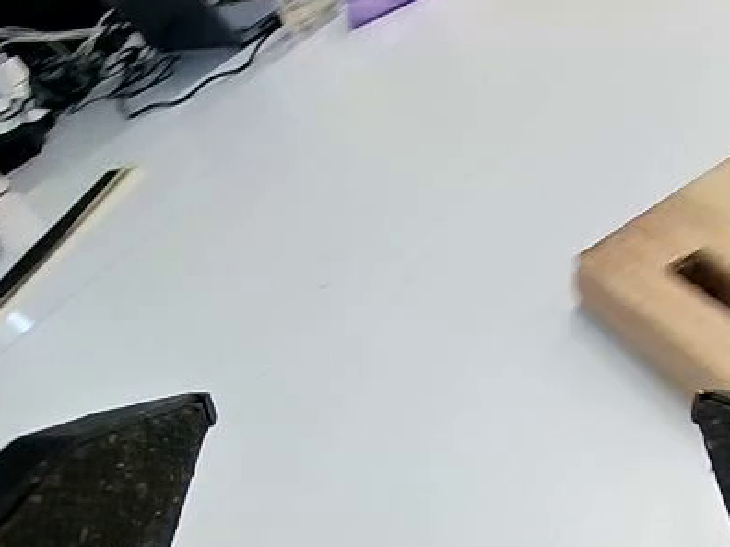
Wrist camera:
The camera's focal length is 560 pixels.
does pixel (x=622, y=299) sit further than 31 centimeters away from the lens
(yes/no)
No

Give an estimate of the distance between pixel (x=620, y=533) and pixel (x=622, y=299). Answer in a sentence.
Between pixel (x=620, y=533) and pixel (x=622, y=299), the distance is 8.0 centimeters.

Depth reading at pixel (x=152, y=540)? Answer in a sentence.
The estimated depth of pixel (x=152, y=540) from the camera is 7.8 centimeters.

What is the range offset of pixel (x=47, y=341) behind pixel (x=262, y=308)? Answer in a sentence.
The difference in camera distance, pixel (x=47, y=341) minus pixel (x=262, y=308), is 9.3 centimeters.

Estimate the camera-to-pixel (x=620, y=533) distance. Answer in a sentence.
The camera sees pixel (x=620, y=533) at a depth of 15.2 centimeters.

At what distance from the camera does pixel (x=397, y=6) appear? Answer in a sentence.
The distance between the lens and pixel (x=397, y=6) is 65.2 centimeters.

